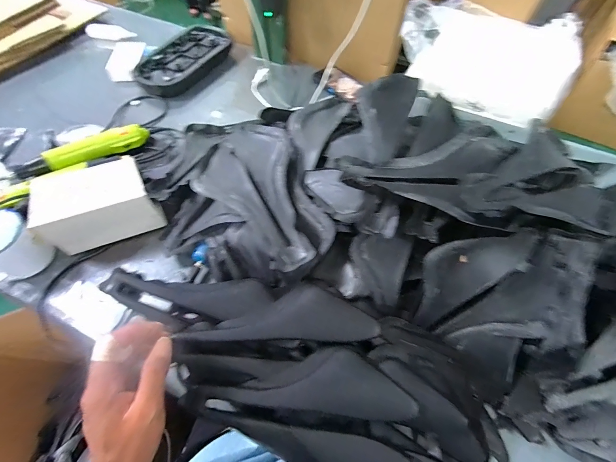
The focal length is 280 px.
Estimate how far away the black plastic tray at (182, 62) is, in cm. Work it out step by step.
Opposite edges: (145, 91), (223, 31)
Actual size ~ 26.4 cm
Size in the image = sqrt((223 - 145)**2 + (91 - 31)**2) = 98 px
Depth = focal length * actual size / size in the image = 280 * 26.4 / 98 = 75.4 cm
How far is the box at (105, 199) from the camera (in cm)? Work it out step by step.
Opposite edges: (26, 227), (147, 192)
Actual size ~ 21.4 cm
Size in the image = sqrt((147 - 26)**2 + (227 - 192)**2) = 126 px
Depth = focal length * actual size / size in the image = 280 * 21.4 / 126 = 47.6 cm
